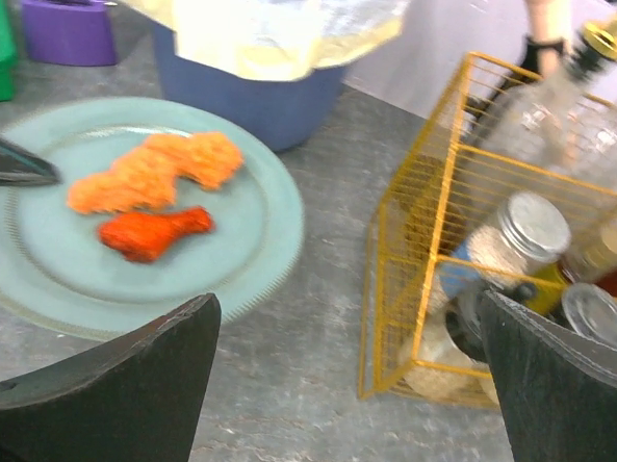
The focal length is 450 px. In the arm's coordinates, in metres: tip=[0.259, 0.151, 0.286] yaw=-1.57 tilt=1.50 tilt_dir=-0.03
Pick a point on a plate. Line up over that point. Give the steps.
Plate: pixel (34, 257)
Spot straight below the gripper: (249, 458)
Offset right in the image ≈ -0.154 m
Offset up in the image ≈ 0.080 m
Image right, in the arm's axes = (cos(yaw), sin(yaw)) = (cos(-1.57), sin(-1.57)) = (0.001, -1.000)
Image up, in the arm's axes = (-sin(yaw), cos(yaw)) = (1.000, 0.001)
Move = offset right · image right + offset up · image up = -0.154 · (0.001, -1.000) + 0.080 · (1.000, 0.001) = (0.080, 0.154) m
New position = tip + move = (0.259, 0.151) + (0.080, 0.154) = (0.339, 0.305) m
Distance to move = √(0.080² + 0.154²) = 0.174 m
Lined up before the move (within 0.02 m)? 0.174 ≥ 0.02, so no
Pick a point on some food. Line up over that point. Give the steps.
Food: pixel (138, 234)
Spot straight below the gripper: (249, 458)
Offset right in the image ≈ -0.098 m
Offset up in the image ≈ 0.097 m
Image right, in the arm's axes = (cos(yaw), sin(yaw)) = (cos(-1.57), sin(-1.57)) = (0.001, -1.000)
Image up, in the arm's axes = (-sin(yaw), cos(yaw)) = (1.000, 0.001)
Move = offset right · image right + offset up · image up = -0.098 · (0.001, -1.000) + 0.097 · (1.000, 0.001) = (0.097, 0.098) m
New position = tip + move = (0.259, 0.151) + (0.097, 0.098) = (0.356, 0.249) m
Distance to move = √(0.097² + 0.098²) = 0.138 m
Lined up before the move (within 0.02 m)? 0.138 ≥ 0.02, so no
